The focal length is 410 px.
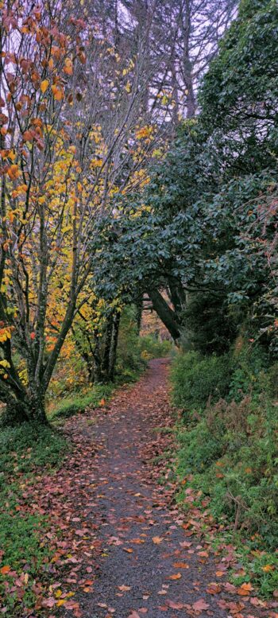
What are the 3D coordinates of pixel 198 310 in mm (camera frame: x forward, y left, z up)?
(10562, -1548, -41)

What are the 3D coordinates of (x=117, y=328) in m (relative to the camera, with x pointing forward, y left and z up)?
(13.66, 0.73, -0.66)

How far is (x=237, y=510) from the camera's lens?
15.0 feet

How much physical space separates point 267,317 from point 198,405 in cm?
235

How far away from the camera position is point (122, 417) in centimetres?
1033

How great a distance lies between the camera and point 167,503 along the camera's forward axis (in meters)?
5.62

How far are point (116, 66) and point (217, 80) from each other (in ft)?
7.61

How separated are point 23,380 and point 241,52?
1000 cm

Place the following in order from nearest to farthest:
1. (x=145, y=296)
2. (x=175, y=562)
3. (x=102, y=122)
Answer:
1. (x=175, y=562)
2. (x=102, y=122)
3. (x=145, y=296)

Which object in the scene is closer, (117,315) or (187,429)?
(187,429)

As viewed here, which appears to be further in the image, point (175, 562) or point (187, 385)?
point (187, 385)

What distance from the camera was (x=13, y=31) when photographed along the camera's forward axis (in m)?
4.90

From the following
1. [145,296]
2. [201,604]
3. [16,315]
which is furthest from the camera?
[145,296]

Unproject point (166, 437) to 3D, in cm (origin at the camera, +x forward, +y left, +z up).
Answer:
(827, -55, -258)

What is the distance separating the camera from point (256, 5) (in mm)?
7344

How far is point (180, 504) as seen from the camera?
546cm

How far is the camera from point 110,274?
8352mm

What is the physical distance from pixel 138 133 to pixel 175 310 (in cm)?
902

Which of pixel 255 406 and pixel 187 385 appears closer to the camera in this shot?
pixel 255 406

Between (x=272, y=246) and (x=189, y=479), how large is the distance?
3.49 m

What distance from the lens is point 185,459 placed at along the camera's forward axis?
255 inches

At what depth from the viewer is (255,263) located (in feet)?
21.6

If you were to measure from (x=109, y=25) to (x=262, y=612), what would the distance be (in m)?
10.8
